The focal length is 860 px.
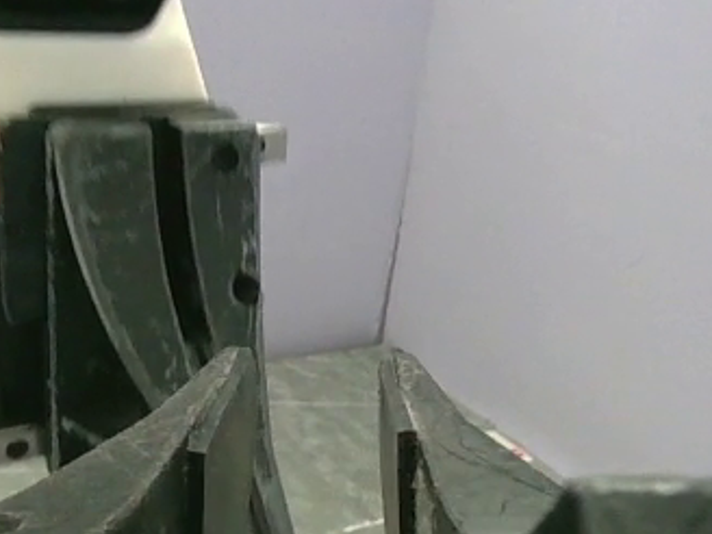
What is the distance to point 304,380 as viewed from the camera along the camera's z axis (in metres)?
0.91

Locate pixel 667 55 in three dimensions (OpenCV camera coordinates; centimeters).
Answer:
(25.2, -17.2, 69.0)

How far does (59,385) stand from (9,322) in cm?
2.2

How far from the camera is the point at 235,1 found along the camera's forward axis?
31.30 inches

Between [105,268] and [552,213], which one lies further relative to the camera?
[552,213]

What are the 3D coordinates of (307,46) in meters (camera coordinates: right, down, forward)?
(-0.049, -0.221, 0.855)

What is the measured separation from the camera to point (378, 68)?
91.1cm

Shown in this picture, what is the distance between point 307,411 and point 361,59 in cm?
36.8

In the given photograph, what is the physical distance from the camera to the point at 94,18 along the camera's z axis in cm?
20.5

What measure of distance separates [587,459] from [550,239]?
0.21 meters

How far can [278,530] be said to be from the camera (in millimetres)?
189

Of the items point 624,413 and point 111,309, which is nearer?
point 111,309

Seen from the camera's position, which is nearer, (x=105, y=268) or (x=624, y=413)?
(x=105, y=268)

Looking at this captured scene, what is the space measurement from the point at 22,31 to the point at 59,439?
100mm

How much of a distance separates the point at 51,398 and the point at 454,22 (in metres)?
0.76

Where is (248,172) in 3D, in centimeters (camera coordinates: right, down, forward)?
(-2.7, -2.3, 21.2)

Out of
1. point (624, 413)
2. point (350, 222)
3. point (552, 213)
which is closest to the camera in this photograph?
point (624, 413)

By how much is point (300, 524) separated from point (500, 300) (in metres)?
0.32

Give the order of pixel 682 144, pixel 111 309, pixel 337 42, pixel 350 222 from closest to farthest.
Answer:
1. pixel 111 309
2. pixel 682 144
3. pixel 337 42
4. pixel 350 222

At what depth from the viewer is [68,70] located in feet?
0.69

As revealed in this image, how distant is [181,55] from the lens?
222mm

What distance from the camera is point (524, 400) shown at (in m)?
0.86

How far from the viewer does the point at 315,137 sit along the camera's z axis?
90.0 centimetres
